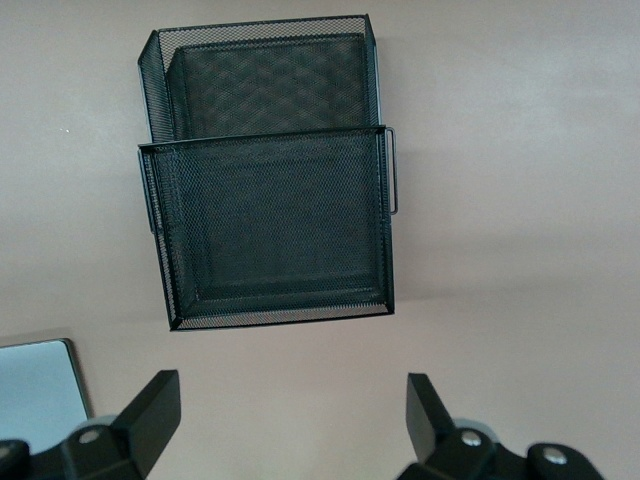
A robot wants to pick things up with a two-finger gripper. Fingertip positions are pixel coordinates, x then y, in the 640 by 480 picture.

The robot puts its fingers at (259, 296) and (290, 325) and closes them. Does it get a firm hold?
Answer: No

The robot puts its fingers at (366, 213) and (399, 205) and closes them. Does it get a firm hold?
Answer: Yes

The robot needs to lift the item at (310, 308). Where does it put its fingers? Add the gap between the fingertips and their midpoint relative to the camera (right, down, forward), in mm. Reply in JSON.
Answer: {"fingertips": [[224, 123], [250, 160]], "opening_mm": 46, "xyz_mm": [-89, -104, 406]}

